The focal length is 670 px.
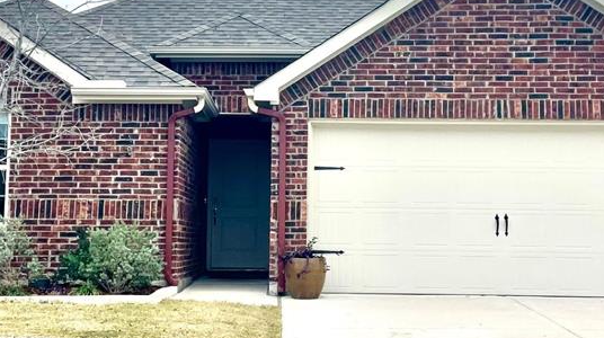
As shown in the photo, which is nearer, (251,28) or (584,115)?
(584,115)

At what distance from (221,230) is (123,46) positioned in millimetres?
3782

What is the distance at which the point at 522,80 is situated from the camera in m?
9.64

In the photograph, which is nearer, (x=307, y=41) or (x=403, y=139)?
(x=403, y=139)

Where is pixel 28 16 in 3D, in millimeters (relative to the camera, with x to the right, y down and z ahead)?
(-2250, -1255, 5506)

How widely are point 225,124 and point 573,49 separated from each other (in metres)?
5.64

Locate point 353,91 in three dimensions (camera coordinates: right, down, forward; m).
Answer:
(0.70, -1.07, 9.51)

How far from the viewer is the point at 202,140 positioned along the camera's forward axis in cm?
1180

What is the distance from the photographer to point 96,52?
998cm

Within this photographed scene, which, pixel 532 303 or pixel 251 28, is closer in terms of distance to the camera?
pixel 532 303

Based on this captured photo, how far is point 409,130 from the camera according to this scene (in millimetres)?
9676

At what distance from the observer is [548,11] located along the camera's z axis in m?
9.83

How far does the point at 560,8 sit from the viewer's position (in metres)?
9.84

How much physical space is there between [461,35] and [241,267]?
5.65m

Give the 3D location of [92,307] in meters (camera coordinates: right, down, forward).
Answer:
(-2.35, 1.55, 7.42)

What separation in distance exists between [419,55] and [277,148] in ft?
7.81

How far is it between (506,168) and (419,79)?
1.74 m

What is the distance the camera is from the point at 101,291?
8545 millimetres

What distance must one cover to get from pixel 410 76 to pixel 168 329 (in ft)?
17.2

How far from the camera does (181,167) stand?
9.70 metres

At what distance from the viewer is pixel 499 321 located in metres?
7.33
